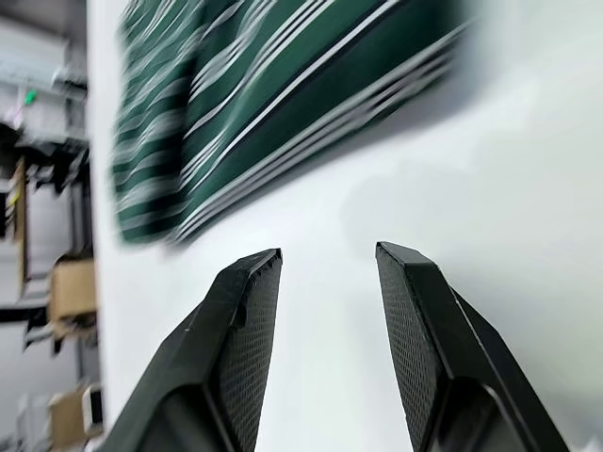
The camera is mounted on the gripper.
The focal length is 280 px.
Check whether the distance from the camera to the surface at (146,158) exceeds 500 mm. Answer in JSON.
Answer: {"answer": false}
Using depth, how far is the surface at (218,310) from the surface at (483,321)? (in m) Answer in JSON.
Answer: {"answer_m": 0.057}
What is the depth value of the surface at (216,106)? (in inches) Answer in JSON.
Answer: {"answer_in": 8.6}
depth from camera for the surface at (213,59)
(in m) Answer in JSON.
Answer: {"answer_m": 0.217}
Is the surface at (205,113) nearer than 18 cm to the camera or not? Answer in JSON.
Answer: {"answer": false}
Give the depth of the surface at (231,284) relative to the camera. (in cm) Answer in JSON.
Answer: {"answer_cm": 6.9}
